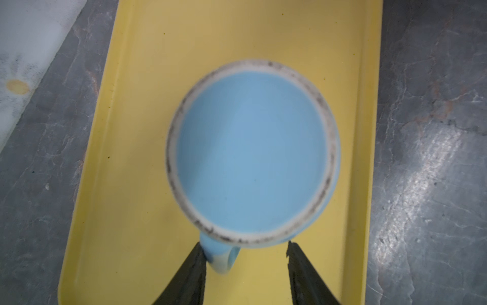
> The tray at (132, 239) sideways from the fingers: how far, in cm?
11.6 cm left
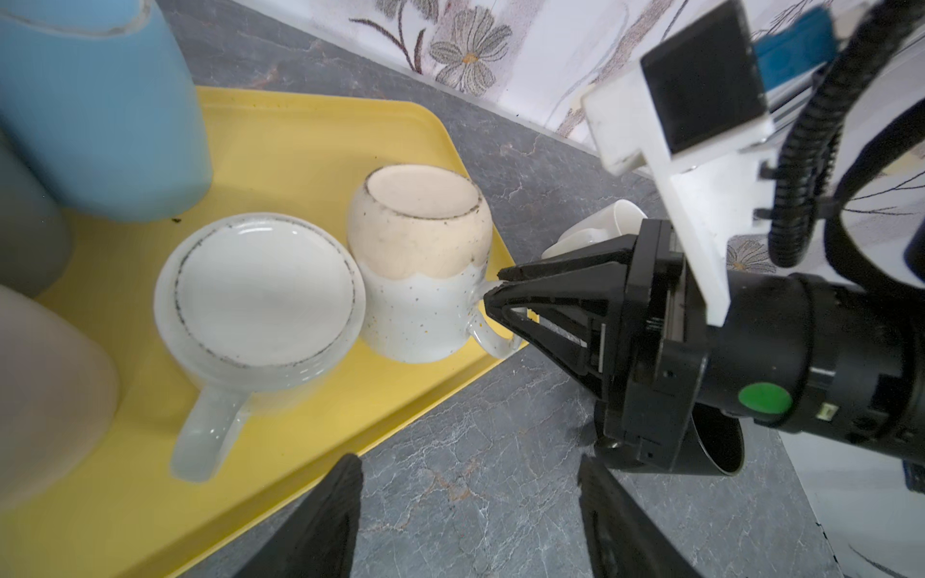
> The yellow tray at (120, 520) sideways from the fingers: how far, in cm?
16.3 cm left
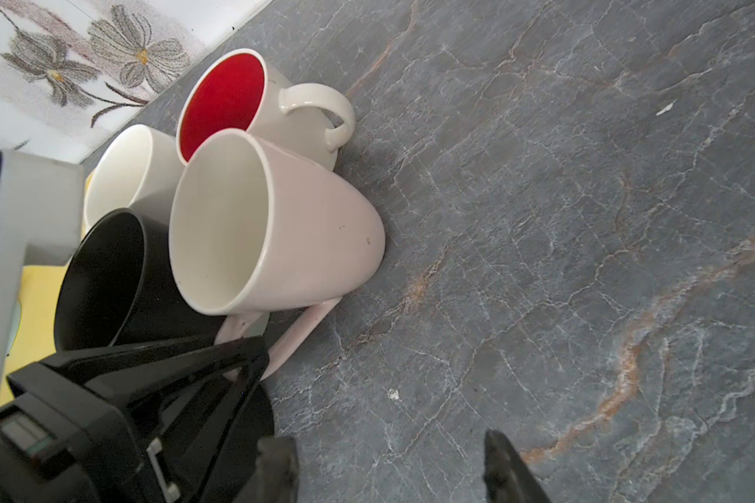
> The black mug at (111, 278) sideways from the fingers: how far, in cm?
18.2 cm left
